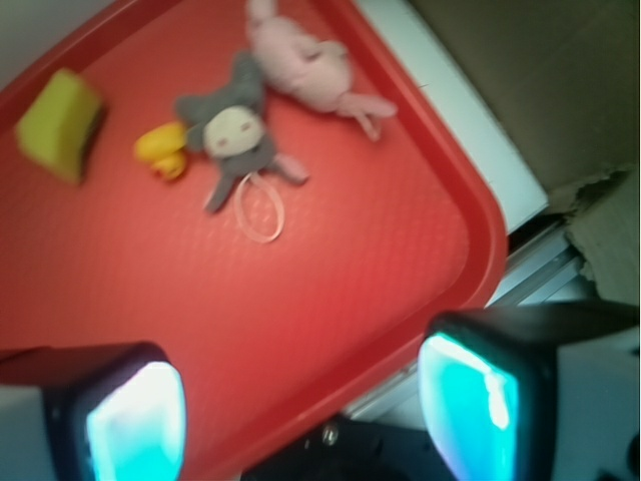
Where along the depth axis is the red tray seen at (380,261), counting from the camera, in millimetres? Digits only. 207
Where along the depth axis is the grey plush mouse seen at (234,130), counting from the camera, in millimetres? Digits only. 186
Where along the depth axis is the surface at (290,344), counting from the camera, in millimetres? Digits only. 204
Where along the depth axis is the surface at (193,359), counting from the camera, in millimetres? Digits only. 204
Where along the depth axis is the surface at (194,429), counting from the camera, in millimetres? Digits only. 201
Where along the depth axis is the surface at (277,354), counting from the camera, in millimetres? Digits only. 204
